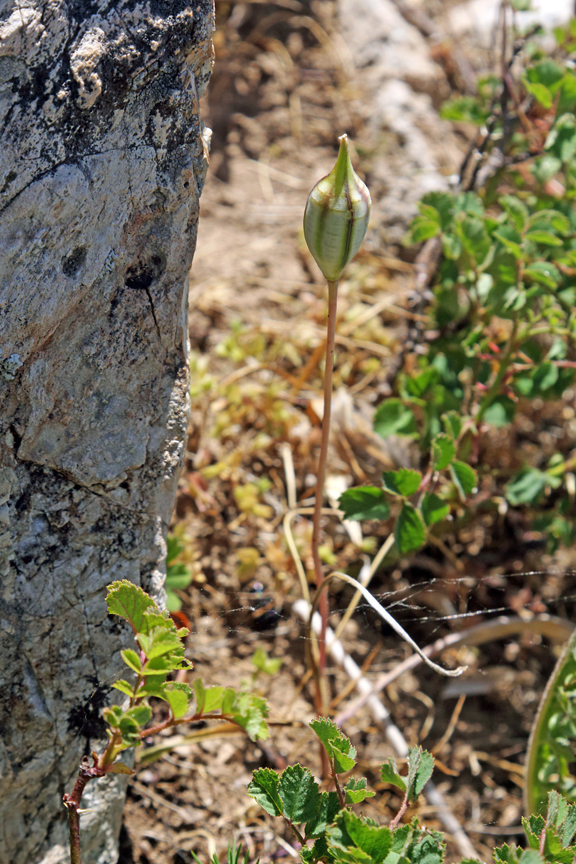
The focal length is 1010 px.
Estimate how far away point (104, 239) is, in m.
0.249
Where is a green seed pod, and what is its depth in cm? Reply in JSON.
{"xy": [336, 216], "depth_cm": 23.5}
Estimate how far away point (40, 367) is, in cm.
24.7
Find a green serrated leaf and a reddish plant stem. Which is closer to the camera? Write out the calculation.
Green serrated leaf: pixel (334, 744), depth ≈ 23.1 cm
Reddish plant stem: pixel (323, 473), depth ≈ 28.4 cm
Comparison: 23.1 < 28.4
Answer: green serrated leaf
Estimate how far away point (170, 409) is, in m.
0.268
